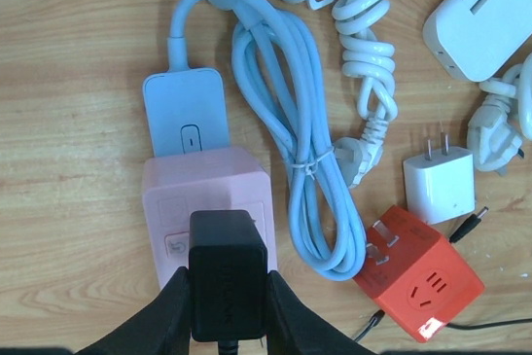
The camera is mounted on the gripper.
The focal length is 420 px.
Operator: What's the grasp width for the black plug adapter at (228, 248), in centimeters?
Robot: The black plug adapter at (228, 248): about 2.5cm.
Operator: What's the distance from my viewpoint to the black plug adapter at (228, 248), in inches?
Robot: It's roughly 5.1in from the lens.
